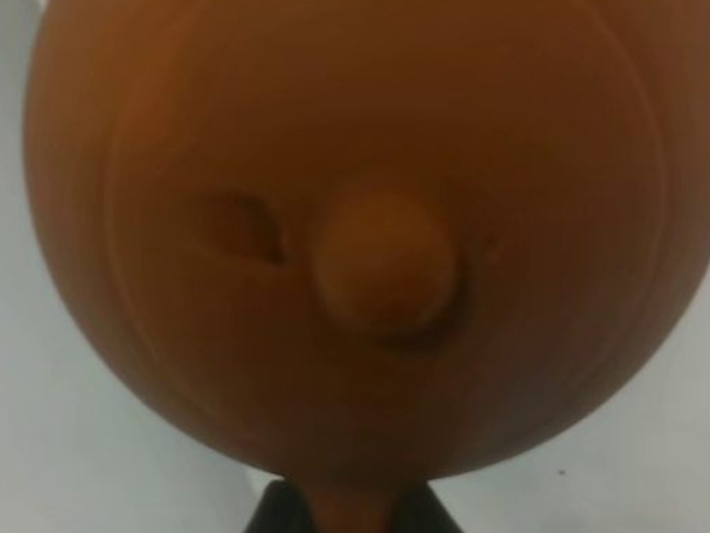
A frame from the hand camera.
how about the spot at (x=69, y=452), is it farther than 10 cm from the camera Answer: yes
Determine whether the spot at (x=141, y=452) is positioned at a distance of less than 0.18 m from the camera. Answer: no
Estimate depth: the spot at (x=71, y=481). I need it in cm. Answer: 34.3
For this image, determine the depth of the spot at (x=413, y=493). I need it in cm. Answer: 11.0
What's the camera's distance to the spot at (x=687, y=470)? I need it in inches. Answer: 10.1
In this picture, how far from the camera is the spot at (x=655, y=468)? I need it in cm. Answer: 26.2
